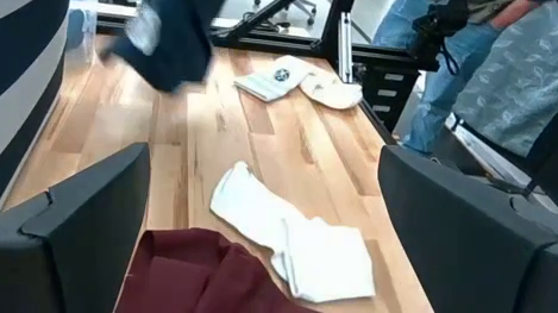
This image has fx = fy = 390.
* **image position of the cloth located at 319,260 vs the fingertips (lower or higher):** lower
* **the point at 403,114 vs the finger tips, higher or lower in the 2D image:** higher
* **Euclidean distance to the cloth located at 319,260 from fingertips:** 13 inches
